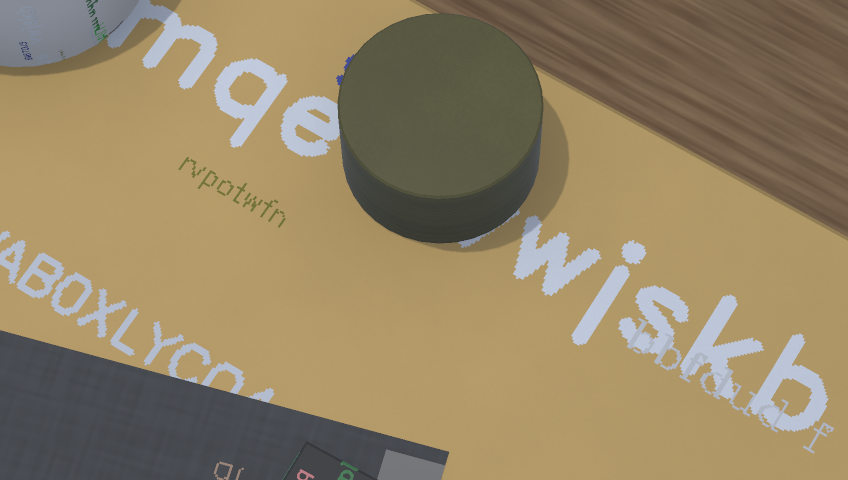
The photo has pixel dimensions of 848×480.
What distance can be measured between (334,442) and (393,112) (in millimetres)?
93

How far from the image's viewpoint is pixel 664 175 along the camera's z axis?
0.71m

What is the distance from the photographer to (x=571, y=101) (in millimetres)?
719

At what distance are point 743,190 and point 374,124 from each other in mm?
111

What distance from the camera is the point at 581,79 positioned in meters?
1.59

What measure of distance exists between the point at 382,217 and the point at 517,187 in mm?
40

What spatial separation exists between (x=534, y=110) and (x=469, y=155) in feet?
0.07

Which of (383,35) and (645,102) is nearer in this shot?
(383,35)

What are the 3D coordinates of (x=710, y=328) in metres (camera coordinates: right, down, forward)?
(0.081, 0.025, 0.691)

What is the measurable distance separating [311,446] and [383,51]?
0.14 m

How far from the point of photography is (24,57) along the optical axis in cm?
71.4

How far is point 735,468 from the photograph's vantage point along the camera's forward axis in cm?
67.5

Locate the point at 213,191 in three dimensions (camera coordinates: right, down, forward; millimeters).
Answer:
(-61, -14, 709)

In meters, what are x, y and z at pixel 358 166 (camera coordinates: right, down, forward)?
(-0.018, -0.020, 0.680)

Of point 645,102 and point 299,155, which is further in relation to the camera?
point 645,102

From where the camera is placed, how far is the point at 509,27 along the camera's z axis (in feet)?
5.26

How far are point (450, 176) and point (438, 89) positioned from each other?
1.06 inches

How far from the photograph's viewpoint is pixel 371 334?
2.269 feet

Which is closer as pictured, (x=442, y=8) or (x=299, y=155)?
(x=299, y=155)

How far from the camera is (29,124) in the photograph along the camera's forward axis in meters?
0.72

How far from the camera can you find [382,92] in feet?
2.25
